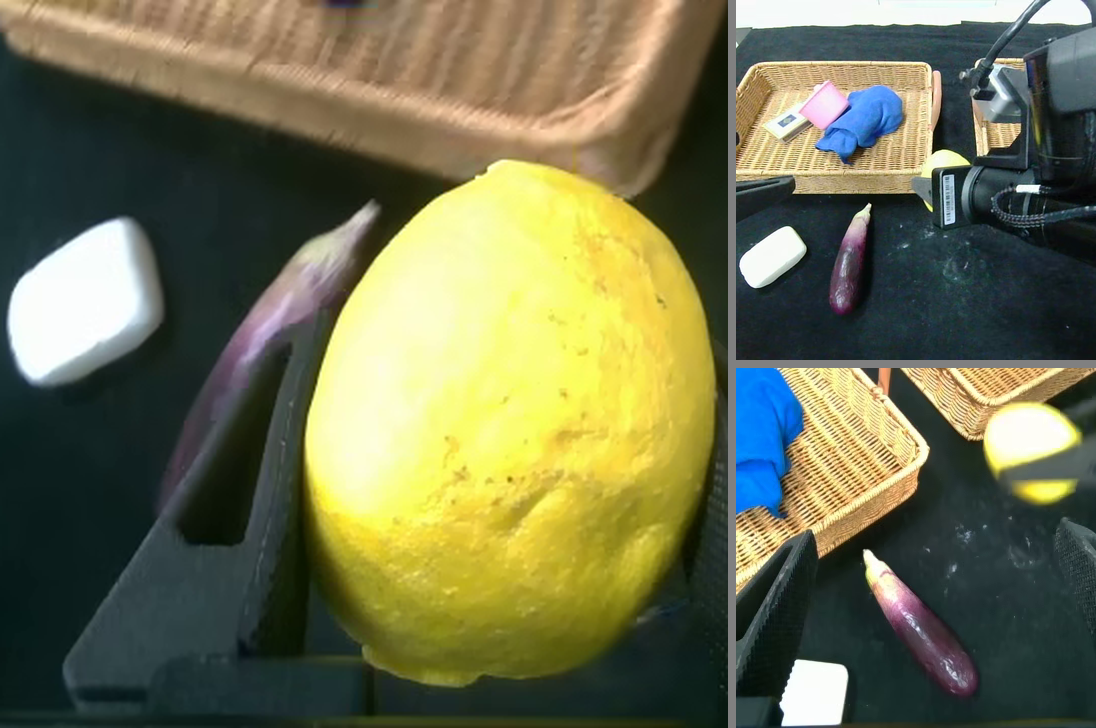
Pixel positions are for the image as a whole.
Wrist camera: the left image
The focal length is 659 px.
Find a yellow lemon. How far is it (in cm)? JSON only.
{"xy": [502, 413], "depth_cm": 9.1}
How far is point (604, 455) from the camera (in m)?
0.09
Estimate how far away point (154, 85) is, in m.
0.34
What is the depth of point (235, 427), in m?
0.11
